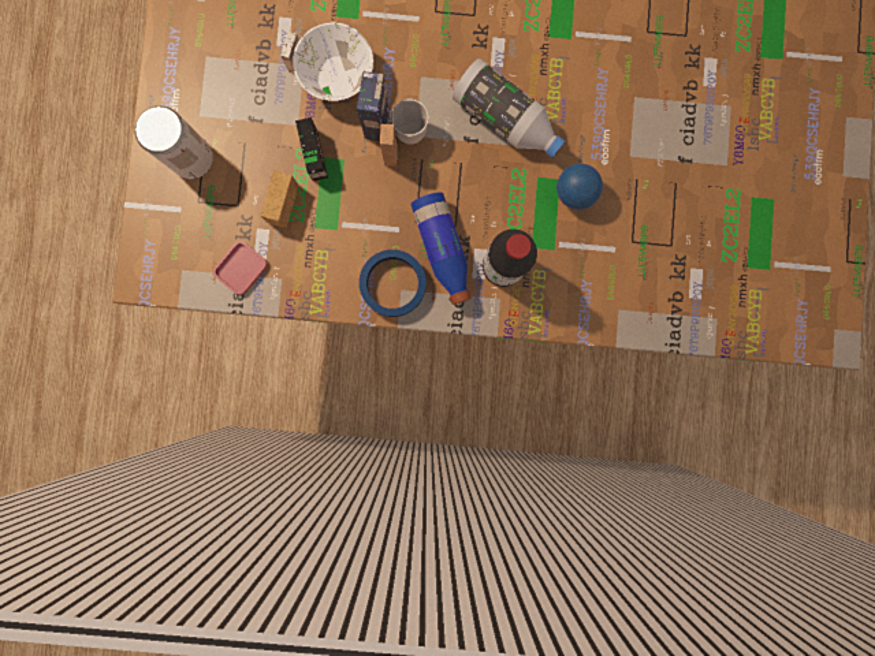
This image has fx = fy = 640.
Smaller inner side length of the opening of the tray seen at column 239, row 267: 5.0 cm
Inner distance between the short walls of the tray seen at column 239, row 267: 6.0 cm
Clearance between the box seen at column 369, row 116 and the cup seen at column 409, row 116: 1.2 cm
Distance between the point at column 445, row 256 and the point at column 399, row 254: 7.1 cm
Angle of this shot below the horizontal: 87°
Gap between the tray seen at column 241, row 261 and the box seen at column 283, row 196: 4.4 cm
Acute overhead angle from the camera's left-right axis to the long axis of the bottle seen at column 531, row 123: 38°
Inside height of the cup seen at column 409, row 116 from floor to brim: 5.7 cm
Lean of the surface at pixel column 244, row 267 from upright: 90°
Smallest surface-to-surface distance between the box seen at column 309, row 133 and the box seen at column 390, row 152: 8.7 cm
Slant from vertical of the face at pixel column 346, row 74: 90°
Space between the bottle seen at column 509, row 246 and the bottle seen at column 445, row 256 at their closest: 2.3 cm
